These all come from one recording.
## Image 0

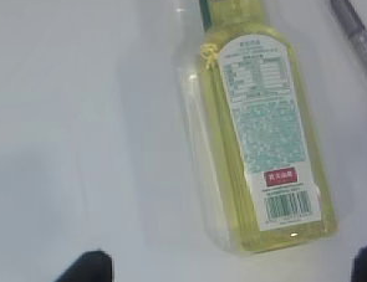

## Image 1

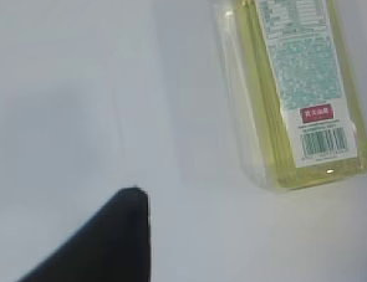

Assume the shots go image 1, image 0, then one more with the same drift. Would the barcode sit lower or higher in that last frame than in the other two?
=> lower
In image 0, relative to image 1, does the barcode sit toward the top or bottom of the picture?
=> bottom
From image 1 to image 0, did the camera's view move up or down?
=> up
